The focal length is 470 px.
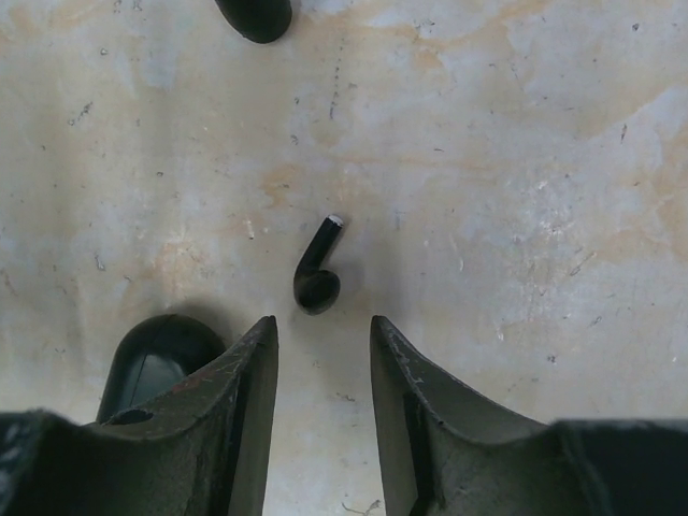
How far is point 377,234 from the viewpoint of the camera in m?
0.151

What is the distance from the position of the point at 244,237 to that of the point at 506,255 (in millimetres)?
85

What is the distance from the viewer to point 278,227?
0.154m

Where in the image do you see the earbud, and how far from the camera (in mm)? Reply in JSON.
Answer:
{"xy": [316, 282], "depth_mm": 150}

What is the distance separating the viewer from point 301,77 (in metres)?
0.146

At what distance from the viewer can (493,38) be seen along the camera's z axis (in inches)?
5.41

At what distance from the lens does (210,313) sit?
0.162 metres

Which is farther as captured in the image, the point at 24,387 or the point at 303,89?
the point at 24,387

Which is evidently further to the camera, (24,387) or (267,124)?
(24,387)

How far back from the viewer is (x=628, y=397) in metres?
0.149

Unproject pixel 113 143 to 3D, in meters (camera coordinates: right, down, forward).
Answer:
(-0.079, -0.039, 0.157)

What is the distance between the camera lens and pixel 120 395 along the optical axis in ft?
0.477

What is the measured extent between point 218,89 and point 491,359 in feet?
0.410

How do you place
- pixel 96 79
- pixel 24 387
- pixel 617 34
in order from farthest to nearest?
pixel 24 387 > pixel 96 79 > pixel 617 34

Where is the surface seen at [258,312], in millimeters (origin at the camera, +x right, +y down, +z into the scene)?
(-30, 19, 160)

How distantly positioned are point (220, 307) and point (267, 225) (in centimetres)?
3.4

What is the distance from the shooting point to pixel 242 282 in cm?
15.9

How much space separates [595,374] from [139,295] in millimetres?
157
